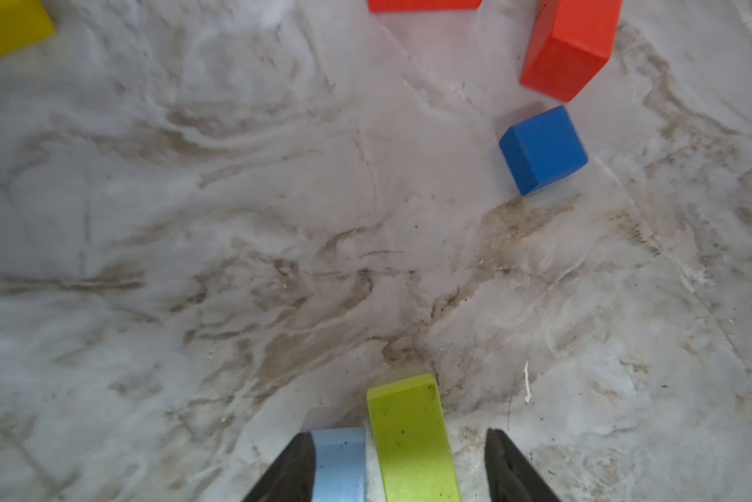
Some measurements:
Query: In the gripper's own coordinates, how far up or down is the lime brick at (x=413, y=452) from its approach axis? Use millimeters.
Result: 25 down
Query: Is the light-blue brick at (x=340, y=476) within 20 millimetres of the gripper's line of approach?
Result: No
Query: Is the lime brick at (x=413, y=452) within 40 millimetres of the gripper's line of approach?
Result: Yes
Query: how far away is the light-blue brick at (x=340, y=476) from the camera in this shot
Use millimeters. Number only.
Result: 118
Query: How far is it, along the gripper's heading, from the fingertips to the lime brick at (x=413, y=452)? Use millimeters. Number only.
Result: 18
